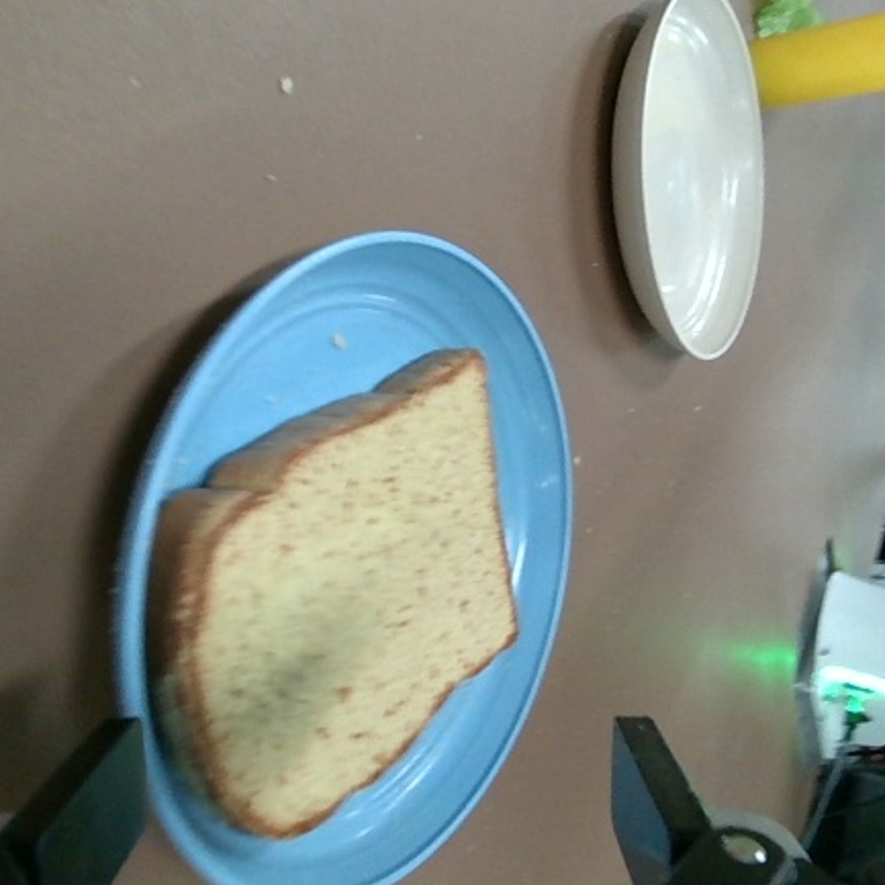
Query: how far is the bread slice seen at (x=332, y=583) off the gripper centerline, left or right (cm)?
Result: left by 1.8 cm
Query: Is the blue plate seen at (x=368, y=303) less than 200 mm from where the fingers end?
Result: yes
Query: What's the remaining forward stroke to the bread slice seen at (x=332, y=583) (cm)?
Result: about 6.0 cm
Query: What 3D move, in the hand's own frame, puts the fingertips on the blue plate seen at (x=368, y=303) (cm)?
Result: left by 1.0 cm; up by 9.6 cm; forward by 9.7 cm
